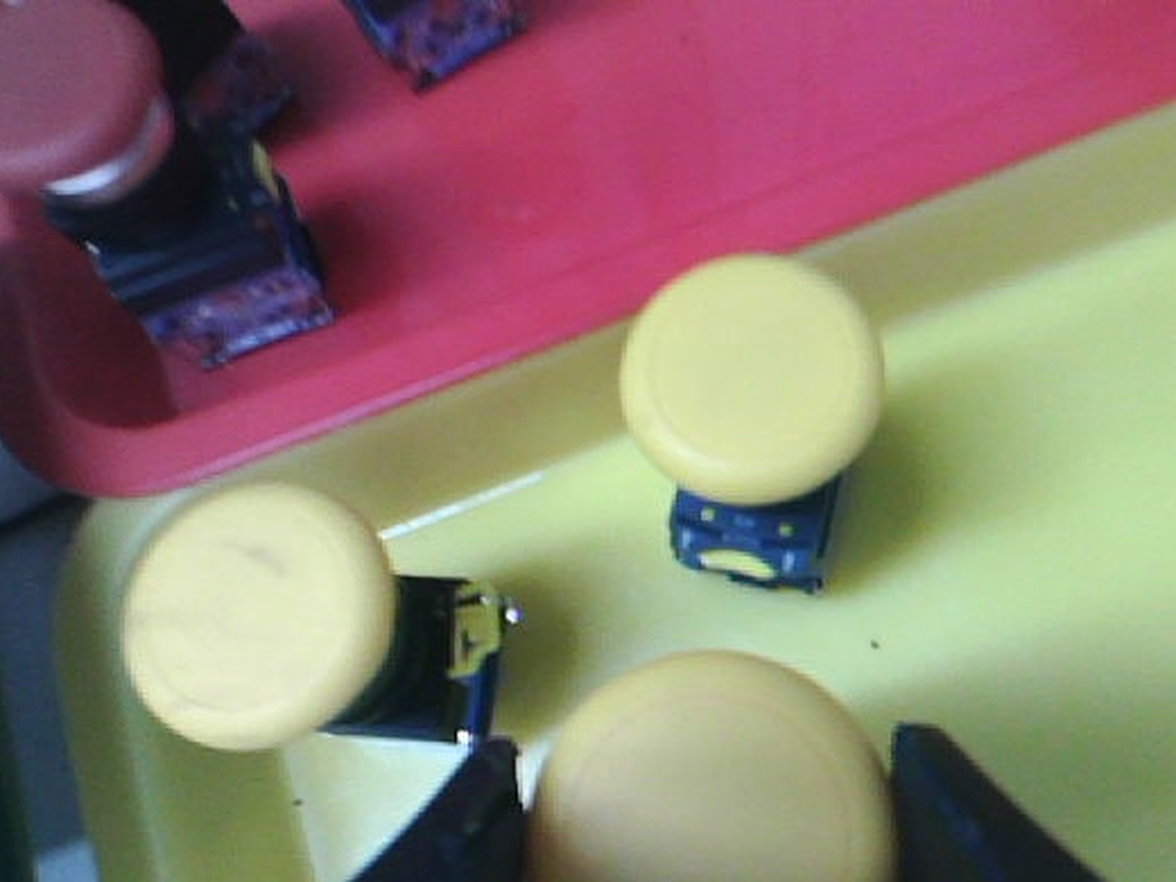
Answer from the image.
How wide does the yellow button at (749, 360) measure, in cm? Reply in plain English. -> Just about 3.8 centimeters.
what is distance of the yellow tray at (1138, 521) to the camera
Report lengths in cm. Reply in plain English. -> Maybe 22.4 centimeters.
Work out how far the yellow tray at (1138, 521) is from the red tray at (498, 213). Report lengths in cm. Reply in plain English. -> Looks like 15.5 centimeters.
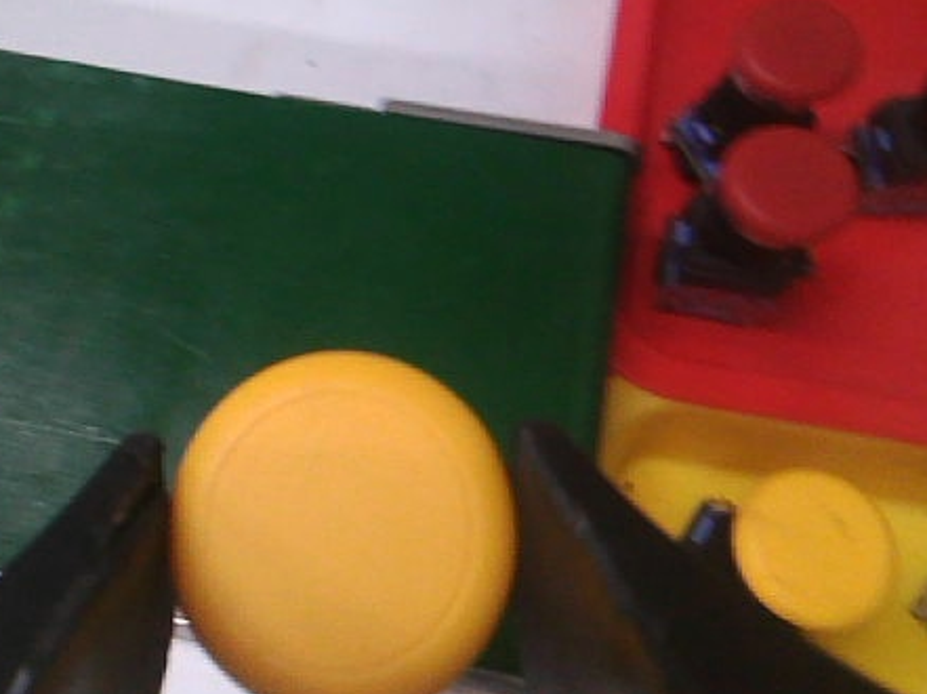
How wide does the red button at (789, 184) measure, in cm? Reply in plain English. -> Just about 3.7 centimeters.
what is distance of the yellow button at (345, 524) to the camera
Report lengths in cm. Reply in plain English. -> Maybe 10.4 centimeters.
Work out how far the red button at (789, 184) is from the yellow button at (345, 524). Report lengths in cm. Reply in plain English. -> Looks like 22.7 centimeters.
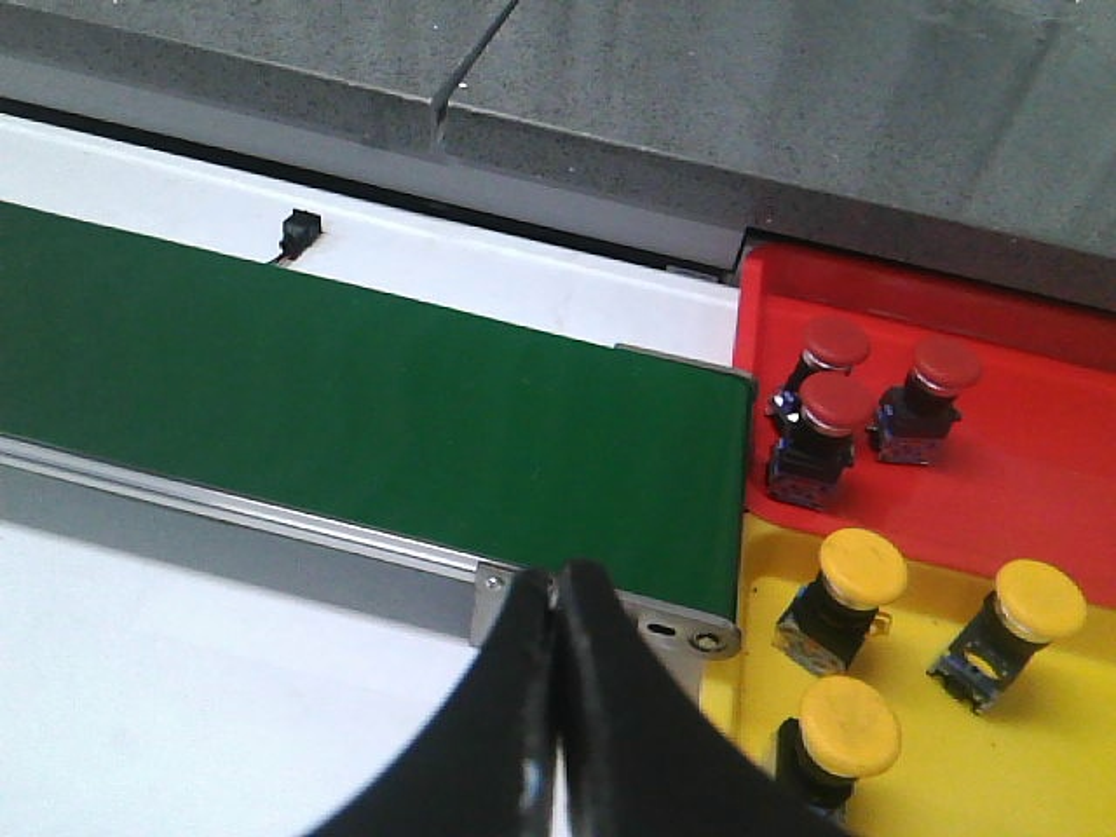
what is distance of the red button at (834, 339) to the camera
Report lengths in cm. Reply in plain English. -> Maybe 47.3 centimeters.
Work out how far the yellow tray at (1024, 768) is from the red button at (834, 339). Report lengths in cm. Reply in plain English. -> Looks like 22.4 centimeters.
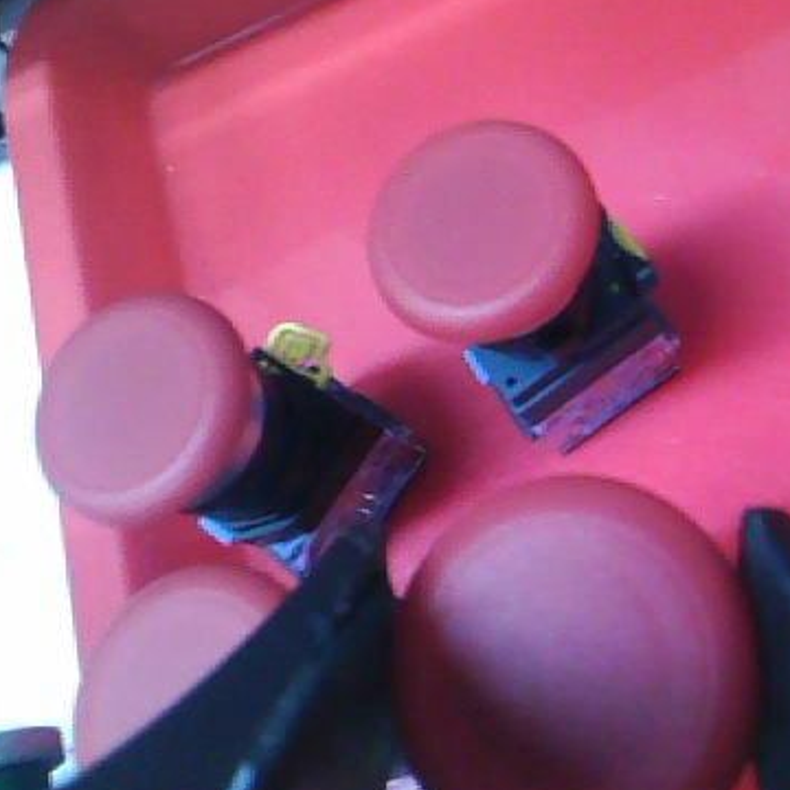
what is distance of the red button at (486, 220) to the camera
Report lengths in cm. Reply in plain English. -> Maybe 17.3 centimeters.
